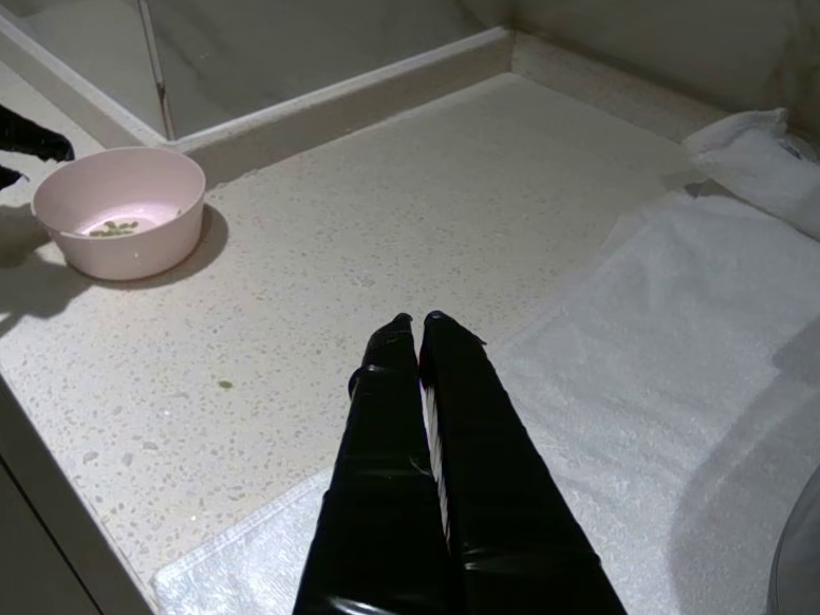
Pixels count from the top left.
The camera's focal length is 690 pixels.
To pick up the bowl at (117, 207), how wide is it across?
A: 11.9 cm B: 16.9 cm
A
